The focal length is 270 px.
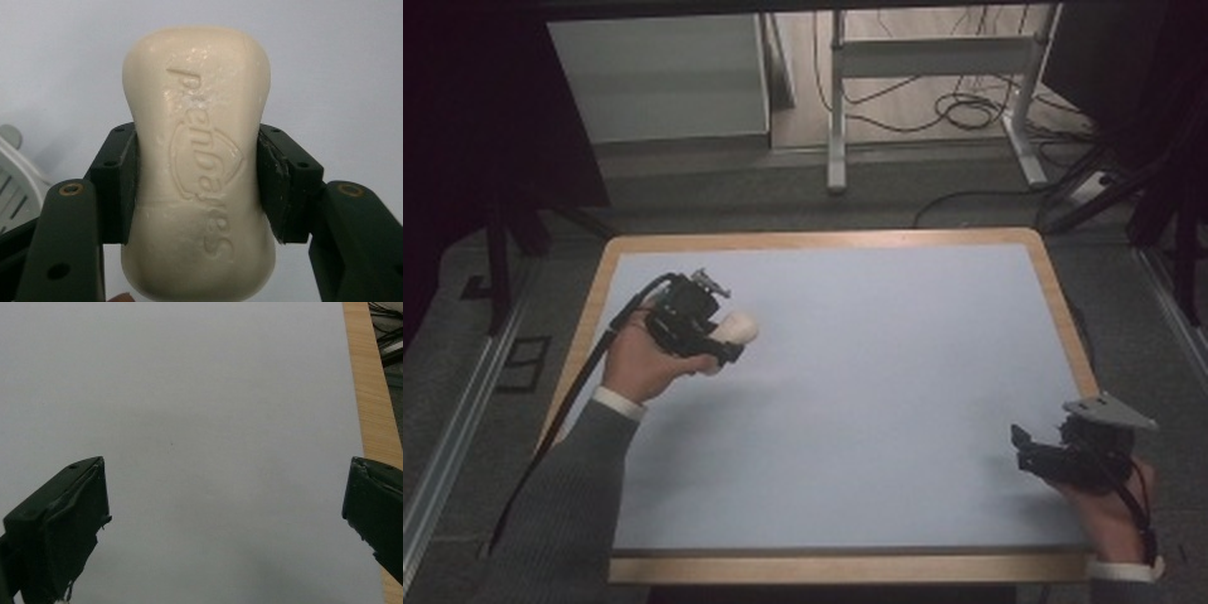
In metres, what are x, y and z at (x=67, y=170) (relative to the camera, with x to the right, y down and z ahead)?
(-0.103, 0.015, 0.202)

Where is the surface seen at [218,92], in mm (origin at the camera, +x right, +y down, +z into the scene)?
(6, -20, 94)

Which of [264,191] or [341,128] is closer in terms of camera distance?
[264,191]

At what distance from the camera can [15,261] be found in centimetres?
6.2

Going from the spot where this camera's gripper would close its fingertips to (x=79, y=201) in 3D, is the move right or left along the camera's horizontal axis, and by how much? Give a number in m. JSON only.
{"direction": "left", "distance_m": 0.026}

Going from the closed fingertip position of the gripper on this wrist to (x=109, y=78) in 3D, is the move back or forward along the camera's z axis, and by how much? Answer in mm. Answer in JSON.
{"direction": "forward", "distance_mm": 112}

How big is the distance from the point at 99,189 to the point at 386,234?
0.231 feet

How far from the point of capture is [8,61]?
0.710 ft

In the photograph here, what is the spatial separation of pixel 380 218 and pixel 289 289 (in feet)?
0.52

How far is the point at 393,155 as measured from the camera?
0.23m

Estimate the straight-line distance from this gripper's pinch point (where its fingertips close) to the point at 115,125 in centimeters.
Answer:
12.4

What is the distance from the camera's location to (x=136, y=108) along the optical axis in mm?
97

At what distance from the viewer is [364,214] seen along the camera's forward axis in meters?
0.07

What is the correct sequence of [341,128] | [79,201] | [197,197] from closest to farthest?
[79,201]
[197,197]
[341,128]

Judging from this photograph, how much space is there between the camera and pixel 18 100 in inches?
8.27

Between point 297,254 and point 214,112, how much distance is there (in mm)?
156

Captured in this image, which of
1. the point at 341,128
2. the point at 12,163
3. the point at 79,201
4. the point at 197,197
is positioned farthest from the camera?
the point at 341,128

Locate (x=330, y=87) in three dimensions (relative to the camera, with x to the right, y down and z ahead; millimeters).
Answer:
(105, -52, 233)

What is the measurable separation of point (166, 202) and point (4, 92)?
0.20 metres

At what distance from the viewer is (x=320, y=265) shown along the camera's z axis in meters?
0.08

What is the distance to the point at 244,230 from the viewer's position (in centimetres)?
9.2

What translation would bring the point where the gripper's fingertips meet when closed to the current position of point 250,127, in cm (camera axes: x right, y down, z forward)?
(2.2, -0.4, -1.0)

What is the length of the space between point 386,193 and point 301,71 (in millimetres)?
115

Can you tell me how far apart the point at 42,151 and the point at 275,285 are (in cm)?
20.1

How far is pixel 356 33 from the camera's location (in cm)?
24.3

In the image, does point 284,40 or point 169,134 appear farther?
point 284,40
